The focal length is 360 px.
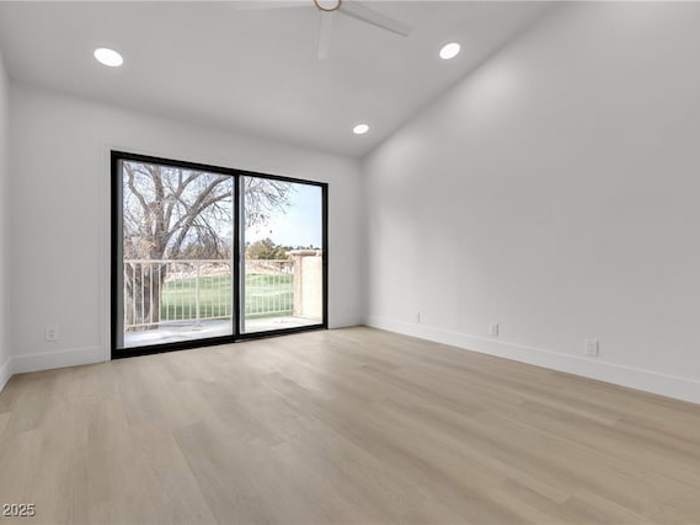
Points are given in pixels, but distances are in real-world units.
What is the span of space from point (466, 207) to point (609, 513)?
286 centimetres

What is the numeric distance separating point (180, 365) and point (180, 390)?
665 millimetres

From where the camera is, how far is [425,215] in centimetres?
414

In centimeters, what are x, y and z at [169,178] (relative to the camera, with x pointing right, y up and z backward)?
(-210, 97, -425)

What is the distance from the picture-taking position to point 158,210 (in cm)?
429

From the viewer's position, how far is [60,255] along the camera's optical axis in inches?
123

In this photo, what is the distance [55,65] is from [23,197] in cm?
107

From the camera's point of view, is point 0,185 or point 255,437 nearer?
point 255,437

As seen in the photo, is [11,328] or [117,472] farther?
[11,328]

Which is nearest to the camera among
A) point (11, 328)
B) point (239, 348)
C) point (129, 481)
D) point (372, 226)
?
point (129, 481)

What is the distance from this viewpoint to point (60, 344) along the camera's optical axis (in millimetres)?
3108

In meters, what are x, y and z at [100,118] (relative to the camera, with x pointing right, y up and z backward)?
(-2.24, 1.29, -3.29)

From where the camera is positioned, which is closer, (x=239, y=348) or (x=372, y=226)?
(x=239, y=348)

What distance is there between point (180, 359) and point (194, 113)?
2389mm

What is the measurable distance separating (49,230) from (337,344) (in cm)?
277

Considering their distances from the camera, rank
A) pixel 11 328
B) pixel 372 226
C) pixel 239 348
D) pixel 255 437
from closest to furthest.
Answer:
pixel 255 437, pixel 11 328, pixel 239 348, pixel 372 226

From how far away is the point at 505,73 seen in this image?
336 centimetres

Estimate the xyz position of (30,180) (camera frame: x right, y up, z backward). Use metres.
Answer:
(-2.60, 0.67, -3.01)

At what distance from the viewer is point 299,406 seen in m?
2.26

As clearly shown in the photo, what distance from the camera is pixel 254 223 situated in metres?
4.44

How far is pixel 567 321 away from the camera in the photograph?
2887mm

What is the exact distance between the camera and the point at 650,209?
2.45m

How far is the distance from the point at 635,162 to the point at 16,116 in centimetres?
476
